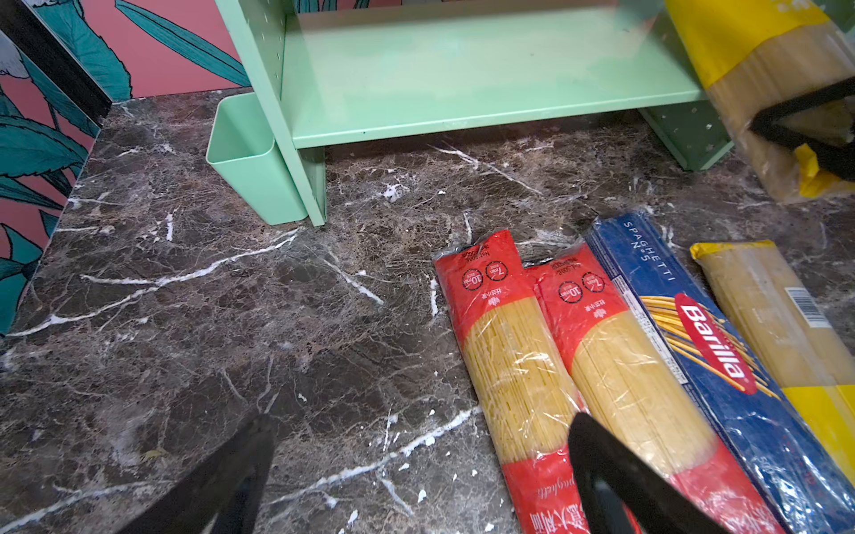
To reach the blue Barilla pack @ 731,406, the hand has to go right.
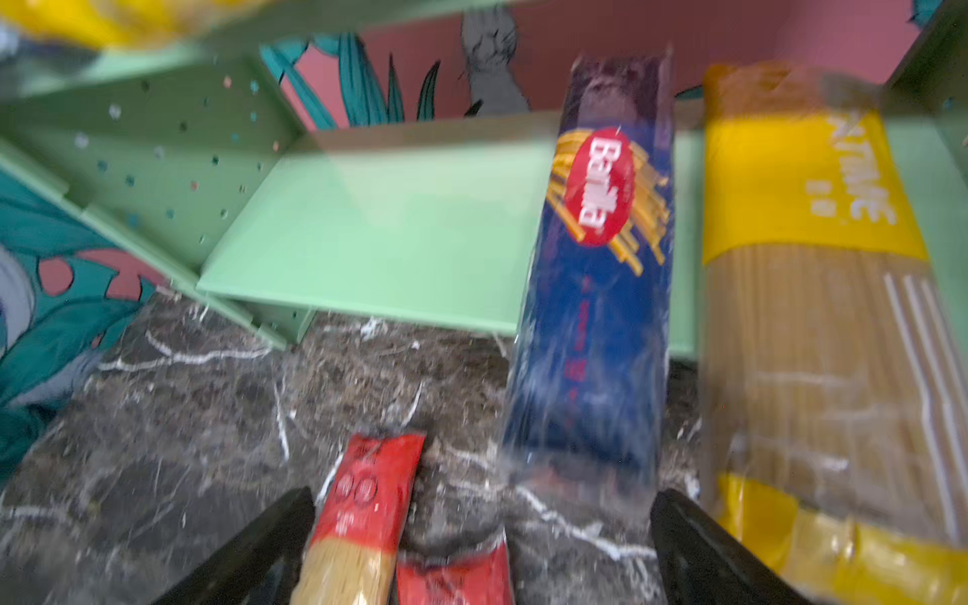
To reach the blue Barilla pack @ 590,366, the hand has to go right.
